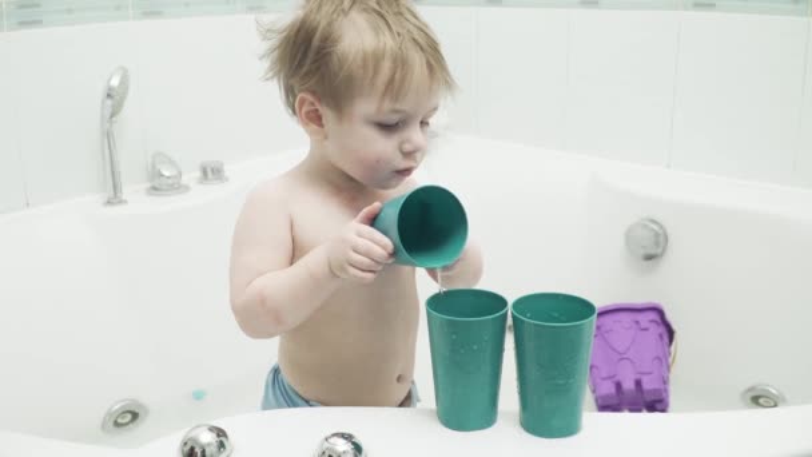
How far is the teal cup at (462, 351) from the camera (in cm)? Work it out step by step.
Endpoints: (467, 289), (467, 431)
Actual size ≈ 11.6 cm
Size in pixels = 431 - 289 = 142 px
Focal length ≈ 800 px
Depth = focal length × actual size / size in pixels = 800 × 11.6 / 142 = 65.4 cm
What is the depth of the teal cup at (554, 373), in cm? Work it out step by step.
Endpoints: (553, 292), (553, 438)
Actual size ≈ 11.7 cm
Size in pixels = 438 - 292 = 146 px
Depth = focal length × actual size / size in pixels = 800 × 11.7 / 146 = 64.1 cm
